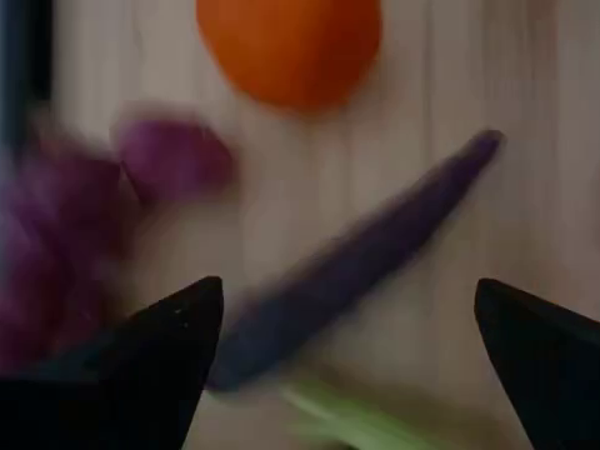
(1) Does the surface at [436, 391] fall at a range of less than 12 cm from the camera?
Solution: no
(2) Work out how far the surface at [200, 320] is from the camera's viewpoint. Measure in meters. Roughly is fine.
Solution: 0.09 m
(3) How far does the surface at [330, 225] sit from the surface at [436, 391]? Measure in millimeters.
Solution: 86 mm
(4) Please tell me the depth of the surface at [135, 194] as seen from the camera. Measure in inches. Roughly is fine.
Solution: 7 in
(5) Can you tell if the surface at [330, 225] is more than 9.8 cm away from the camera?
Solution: yes
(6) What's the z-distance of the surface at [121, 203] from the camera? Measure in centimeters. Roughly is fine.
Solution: 19 cm
